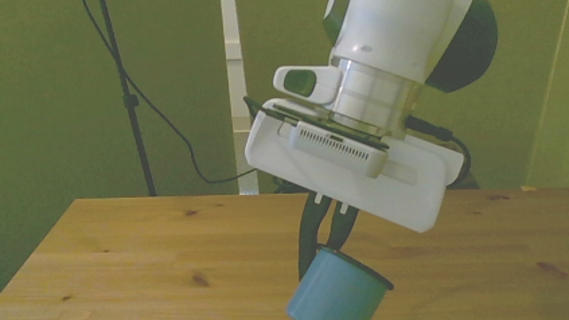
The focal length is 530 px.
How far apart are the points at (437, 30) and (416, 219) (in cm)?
16.5
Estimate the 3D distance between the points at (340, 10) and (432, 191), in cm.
19.0
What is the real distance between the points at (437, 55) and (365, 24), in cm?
11.5
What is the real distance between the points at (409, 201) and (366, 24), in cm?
15.8
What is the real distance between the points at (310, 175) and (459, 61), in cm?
19.2
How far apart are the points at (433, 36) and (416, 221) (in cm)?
16.1
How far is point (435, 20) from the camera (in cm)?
44.4
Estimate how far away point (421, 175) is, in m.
0.480
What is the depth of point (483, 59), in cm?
54.1
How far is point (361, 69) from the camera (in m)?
0.453
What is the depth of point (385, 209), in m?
0.497
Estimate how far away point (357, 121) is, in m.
0.476
